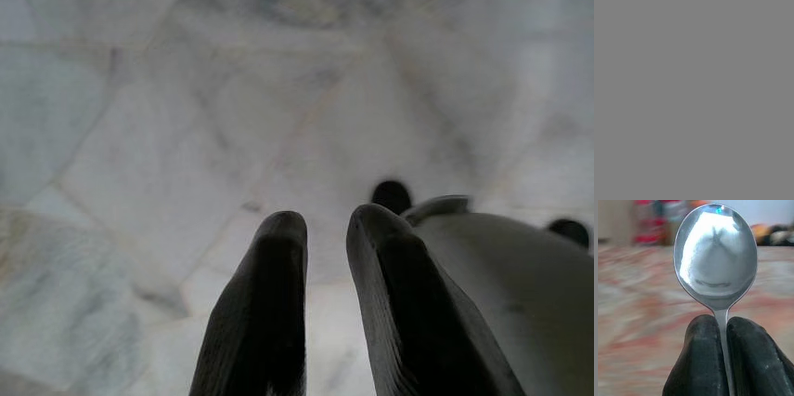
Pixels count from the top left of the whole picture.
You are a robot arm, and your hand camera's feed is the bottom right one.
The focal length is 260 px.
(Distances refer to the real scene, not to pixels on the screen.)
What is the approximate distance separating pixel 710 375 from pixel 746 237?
0.084 metres

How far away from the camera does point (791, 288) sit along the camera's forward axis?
1.512 feet

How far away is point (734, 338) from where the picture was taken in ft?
0.264

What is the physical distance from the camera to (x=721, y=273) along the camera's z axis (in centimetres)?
12.2

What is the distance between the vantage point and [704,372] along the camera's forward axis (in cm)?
6.2

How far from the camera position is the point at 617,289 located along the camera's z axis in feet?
1.594

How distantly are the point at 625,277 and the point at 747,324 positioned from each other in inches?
19.21

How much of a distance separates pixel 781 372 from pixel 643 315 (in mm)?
338

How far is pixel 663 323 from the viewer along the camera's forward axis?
14.17 inches

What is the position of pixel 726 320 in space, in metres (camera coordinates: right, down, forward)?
(0.013, 0.010, 0.106)

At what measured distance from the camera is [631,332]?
342 mm

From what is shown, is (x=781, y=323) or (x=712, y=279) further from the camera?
(x=781, y=323)

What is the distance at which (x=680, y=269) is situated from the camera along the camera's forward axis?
0.123 metres

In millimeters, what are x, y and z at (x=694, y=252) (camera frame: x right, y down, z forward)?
(-1, -22, 124)

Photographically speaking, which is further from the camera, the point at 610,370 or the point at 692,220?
the point at 610,370

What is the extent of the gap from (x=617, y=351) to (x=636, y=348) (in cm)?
2.3

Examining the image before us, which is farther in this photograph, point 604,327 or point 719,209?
point 604,327
